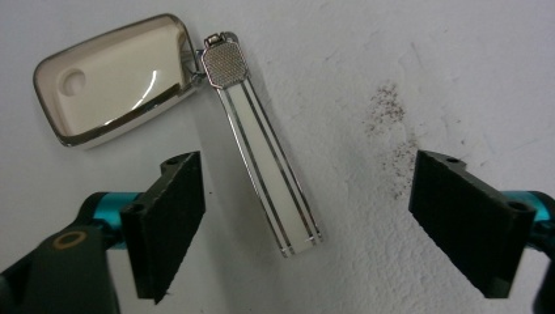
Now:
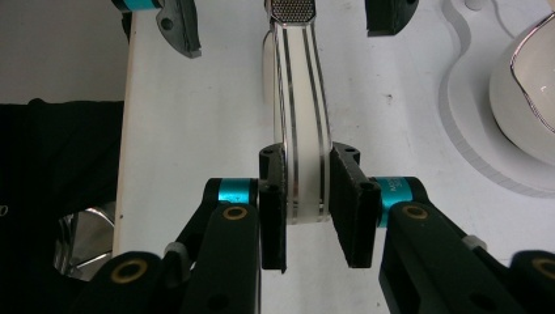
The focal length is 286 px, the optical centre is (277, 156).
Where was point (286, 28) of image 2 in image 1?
moved
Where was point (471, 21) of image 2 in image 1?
out of view
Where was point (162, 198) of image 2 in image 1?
out of view
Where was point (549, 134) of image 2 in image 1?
out of view
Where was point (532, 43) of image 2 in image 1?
out of view
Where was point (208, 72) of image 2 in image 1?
out of view
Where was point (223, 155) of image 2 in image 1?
out of view
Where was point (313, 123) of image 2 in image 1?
moved
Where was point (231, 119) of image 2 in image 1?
out of view
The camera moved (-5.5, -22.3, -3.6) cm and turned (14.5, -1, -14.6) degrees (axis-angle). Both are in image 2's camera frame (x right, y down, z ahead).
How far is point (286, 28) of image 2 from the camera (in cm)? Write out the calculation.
Same point in image 1: it moved, so can't triangulate
Estimated depth: about 10.8 cm
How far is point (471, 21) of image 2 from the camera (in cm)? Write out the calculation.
Same point in image 1: out of view, so can't triangulate
Estimated depth: about 32.1 cm
